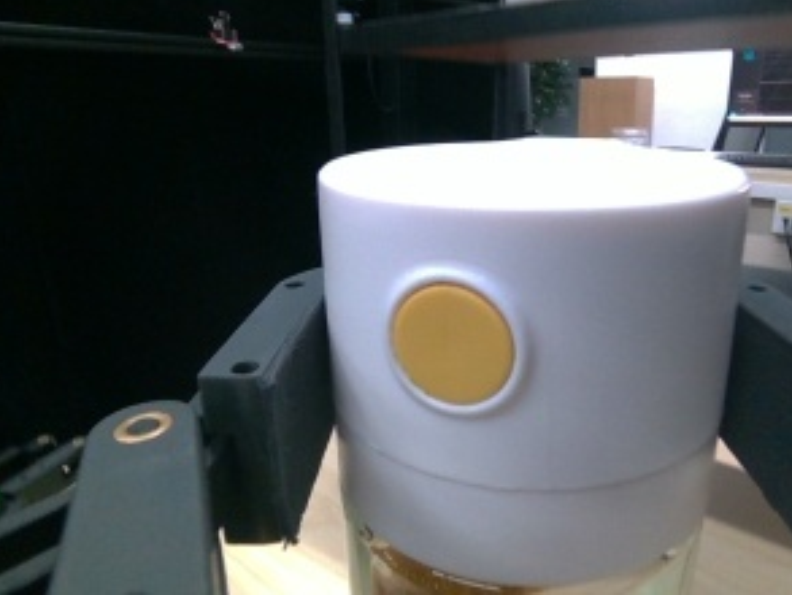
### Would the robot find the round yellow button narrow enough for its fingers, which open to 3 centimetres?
yes

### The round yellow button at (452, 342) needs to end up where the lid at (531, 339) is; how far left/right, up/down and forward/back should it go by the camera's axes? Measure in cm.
right: 0.9 centimetres / up: 0.1 centimetres / back: 0.2 centimetres

